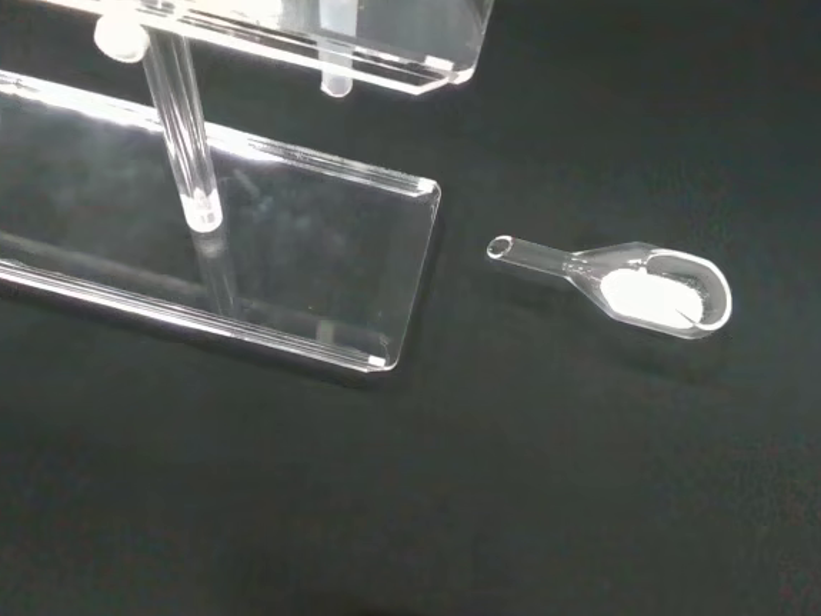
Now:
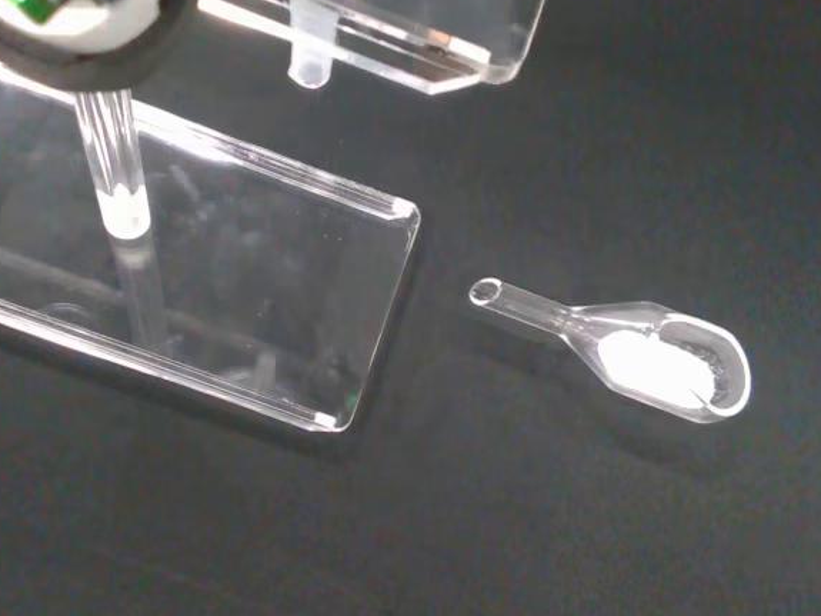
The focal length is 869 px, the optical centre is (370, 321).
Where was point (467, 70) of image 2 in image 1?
[438, 76]
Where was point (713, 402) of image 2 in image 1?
[701, 321]
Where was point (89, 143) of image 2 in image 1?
[174, 158]
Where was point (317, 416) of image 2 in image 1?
[370, 359]
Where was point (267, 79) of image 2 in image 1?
[308, 94]
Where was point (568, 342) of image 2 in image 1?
[573, 282]
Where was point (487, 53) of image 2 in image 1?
[450, 63]
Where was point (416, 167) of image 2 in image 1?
[434, 151]
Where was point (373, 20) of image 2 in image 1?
[372, 51]
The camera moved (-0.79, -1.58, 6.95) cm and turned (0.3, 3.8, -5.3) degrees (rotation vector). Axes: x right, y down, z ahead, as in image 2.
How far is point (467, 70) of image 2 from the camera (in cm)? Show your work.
In image 1: (438, 76)
Lens distortion: small
With the camera's turn undone = (438, 76) rotated by (-0.3, -3.8, 5.3) degrees = (402, 86)
Disparity in x = 402 - 467 = -65 px
Pixels from centre = 402 - 370 = 32 px
Depth = (focal length * move right - pixels from centre * move ahead) / disparity = (869 * (-0.79) - 32 * 6.95) / (-65) = (-686.51 - 222.4) / (-65) = -908.91 / (-65) = 14.0 cm
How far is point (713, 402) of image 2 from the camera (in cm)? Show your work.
In image 1: (701, 321)
Lens distortion: small
With the camera's turn undone = (701, 321) rotated by (-0.3, -3.8, 5.3) degrees = (635, 353)
Disparity in x = 635 - 713 = -78 px
Pixels from centre = 635 - 370 = 265 px
Depth = (focal length * move right - pixels from centre * move ahead) / disparity = (869 * (-0.79) - 265 * 6.95) / (-78) = (-686.51 - 1841.75) / (-78) = -2528.26 / (-78) = 32.4 cm
